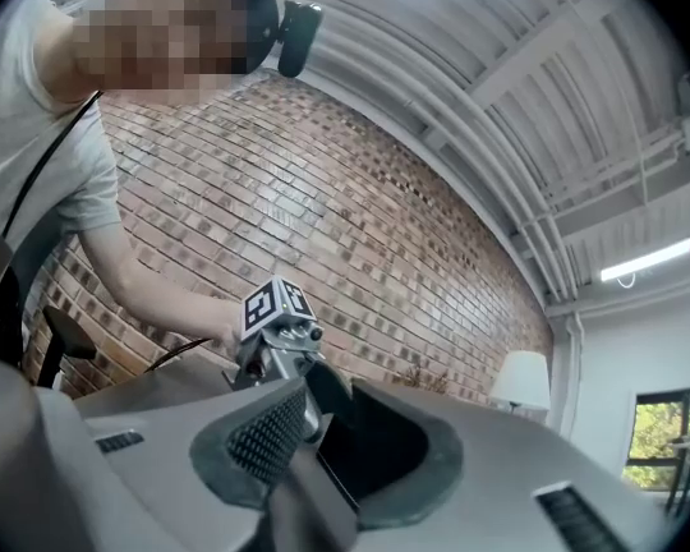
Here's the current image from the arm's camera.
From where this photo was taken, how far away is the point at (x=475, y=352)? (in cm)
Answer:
It's 101.3 centimeters away.
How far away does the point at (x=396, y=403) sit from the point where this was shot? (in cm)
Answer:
Estimated at 7.5 centimeters.
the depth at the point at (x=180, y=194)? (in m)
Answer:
That's 0.520 meters.
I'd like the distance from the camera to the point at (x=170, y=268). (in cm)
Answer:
It's 46.0 centimeters away.
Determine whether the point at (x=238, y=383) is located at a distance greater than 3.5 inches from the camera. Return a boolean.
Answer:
true
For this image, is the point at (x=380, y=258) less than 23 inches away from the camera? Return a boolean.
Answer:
false
